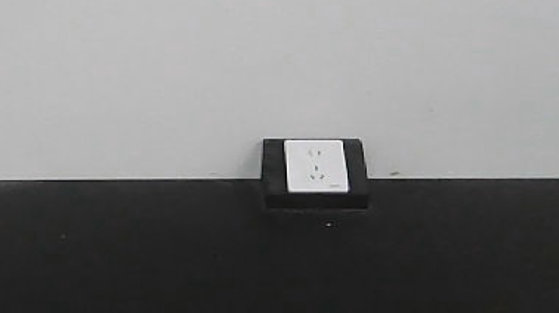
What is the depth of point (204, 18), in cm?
100.2
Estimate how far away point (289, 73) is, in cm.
103.6
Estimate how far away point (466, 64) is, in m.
1.039
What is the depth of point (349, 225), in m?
0.993
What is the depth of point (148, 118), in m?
1.064
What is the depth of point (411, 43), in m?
1.019
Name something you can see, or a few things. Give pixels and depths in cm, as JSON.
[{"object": "black socket housing box", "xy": [296, 173], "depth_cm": 102.8}]
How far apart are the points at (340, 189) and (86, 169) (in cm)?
37.9
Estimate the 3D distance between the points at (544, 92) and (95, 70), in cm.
65.0
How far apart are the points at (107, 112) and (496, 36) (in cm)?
56.5
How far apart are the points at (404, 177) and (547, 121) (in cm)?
22.5
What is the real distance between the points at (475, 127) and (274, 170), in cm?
31.4
